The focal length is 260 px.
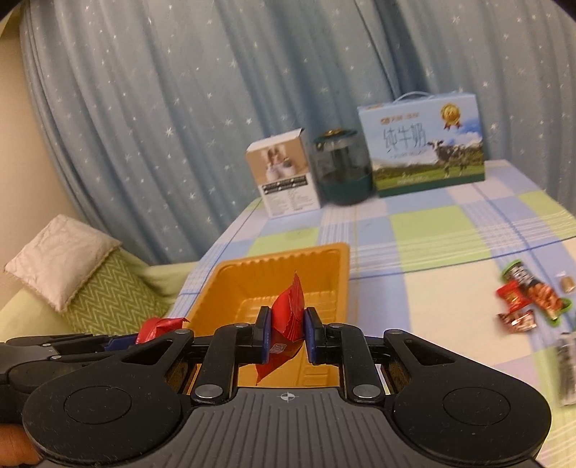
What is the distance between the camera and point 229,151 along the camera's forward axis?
2.813 feet

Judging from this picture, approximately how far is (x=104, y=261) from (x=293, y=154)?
2.956 ft

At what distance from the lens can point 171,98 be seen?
2.564 ft

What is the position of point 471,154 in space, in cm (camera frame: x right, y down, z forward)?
(41.3, -21.3, 47.5)

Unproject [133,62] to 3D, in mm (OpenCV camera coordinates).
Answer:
(-568, -688, 693)

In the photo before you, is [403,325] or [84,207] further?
[84,207]

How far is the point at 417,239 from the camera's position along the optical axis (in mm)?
423

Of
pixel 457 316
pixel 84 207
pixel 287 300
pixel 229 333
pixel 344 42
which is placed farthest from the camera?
pixel 84 207

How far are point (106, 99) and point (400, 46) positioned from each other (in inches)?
44.06

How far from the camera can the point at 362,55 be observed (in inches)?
21.14

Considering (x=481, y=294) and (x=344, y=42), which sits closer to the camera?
(x=481, y=294)

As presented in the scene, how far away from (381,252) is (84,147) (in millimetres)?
1328

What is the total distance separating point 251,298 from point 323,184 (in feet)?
1.074

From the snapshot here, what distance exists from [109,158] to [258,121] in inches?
31.82

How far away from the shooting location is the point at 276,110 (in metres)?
0.741

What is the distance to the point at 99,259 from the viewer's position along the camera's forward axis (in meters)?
0.921

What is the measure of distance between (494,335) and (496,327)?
13 millimetres

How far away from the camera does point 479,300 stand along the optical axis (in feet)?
0.912

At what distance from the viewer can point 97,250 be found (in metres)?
0.918

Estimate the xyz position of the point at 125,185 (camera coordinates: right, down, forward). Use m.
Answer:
(-0.719, -0.282, 1.023)

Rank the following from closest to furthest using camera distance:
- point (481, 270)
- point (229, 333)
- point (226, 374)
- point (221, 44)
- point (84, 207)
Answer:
point (226, 374)
point (229, 333)
point (481, 270)
point (221, 44)
point (84, 207)

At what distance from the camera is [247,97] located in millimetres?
729

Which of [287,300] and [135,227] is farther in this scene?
[135,227]
